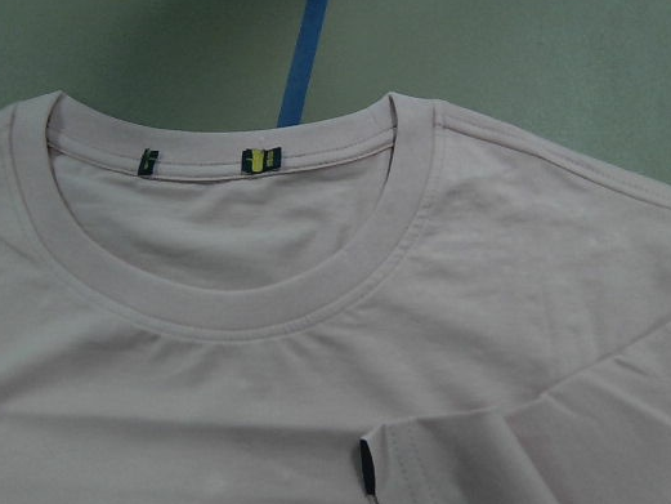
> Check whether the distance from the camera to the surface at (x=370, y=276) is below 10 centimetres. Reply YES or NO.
NO
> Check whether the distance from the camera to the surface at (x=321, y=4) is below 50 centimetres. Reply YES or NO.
YES
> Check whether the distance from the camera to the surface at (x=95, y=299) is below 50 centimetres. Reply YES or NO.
YES
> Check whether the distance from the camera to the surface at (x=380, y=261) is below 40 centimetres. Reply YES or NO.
YES
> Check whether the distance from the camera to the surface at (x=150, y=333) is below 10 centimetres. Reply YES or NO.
NO
